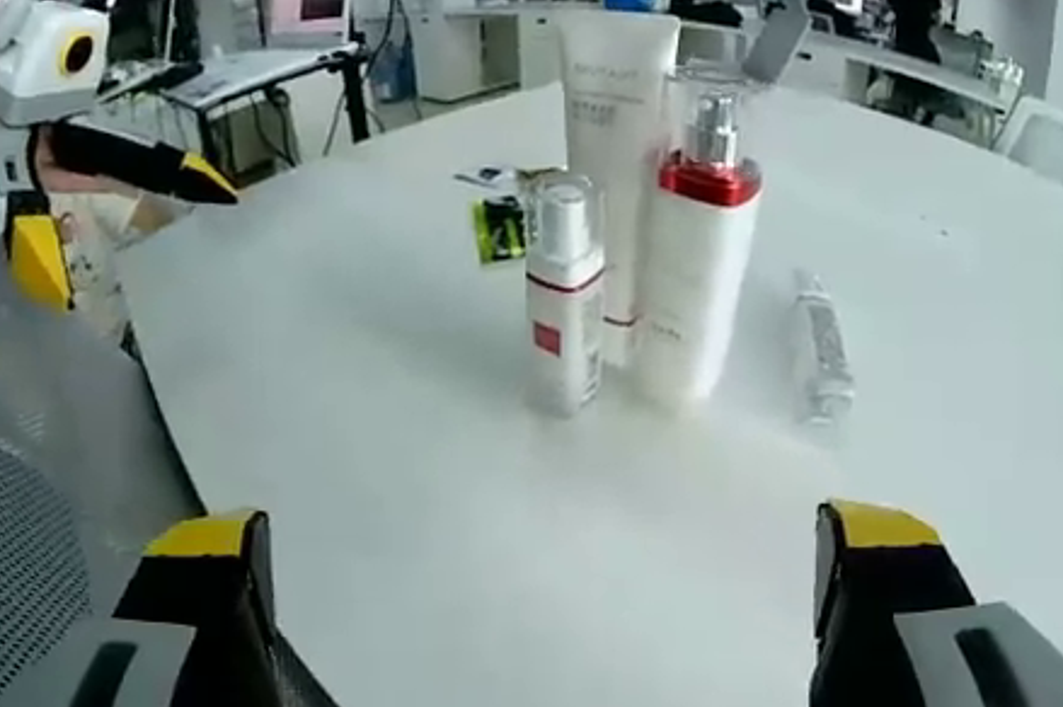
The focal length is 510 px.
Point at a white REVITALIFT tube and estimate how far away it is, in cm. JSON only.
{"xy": [616, 56], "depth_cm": 20.4}
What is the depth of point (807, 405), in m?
0.249
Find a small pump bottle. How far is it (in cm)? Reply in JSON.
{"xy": [562, 204], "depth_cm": 19.7}
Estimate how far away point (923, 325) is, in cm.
30.1
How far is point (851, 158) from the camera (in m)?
0.595
